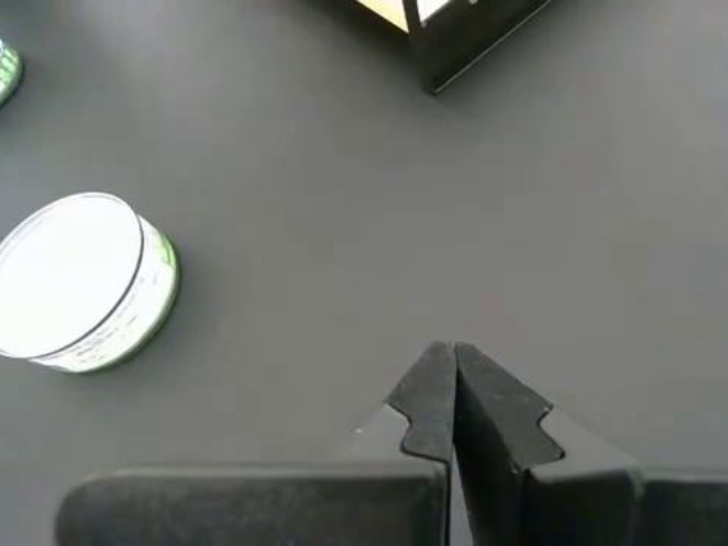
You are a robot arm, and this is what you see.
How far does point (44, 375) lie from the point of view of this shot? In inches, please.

10.3

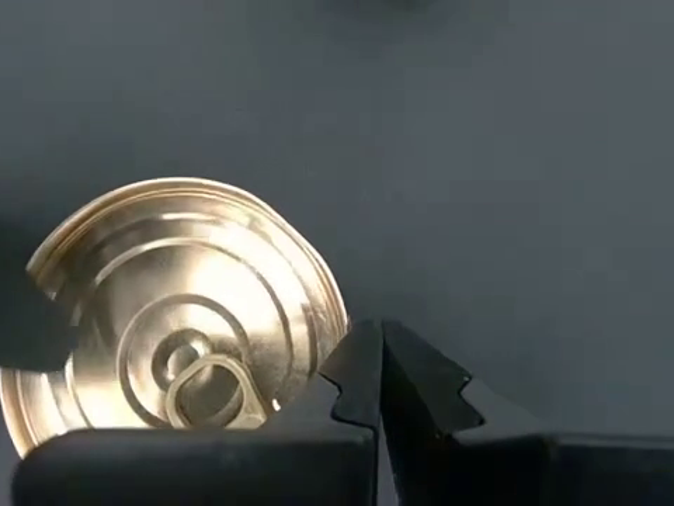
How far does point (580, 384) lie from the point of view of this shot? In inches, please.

5.5

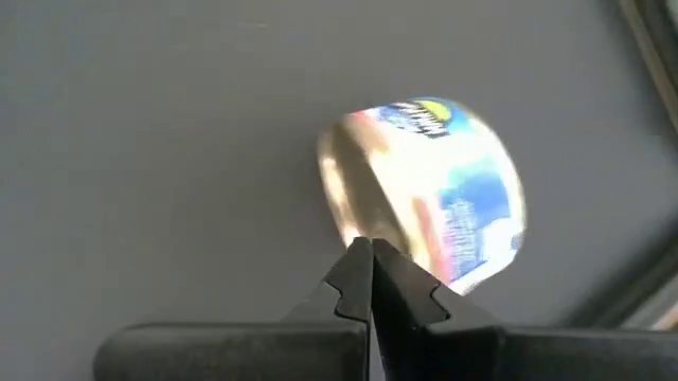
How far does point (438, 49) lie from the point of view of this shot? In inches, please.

7.1

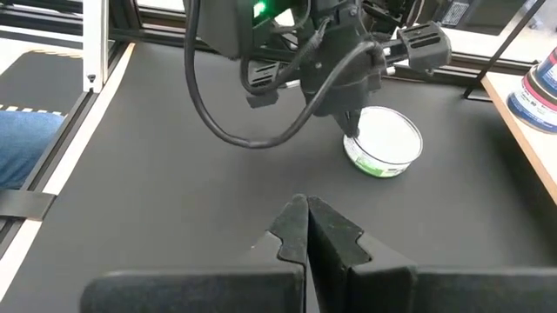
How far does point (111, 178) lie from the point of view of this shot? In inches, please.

10.9

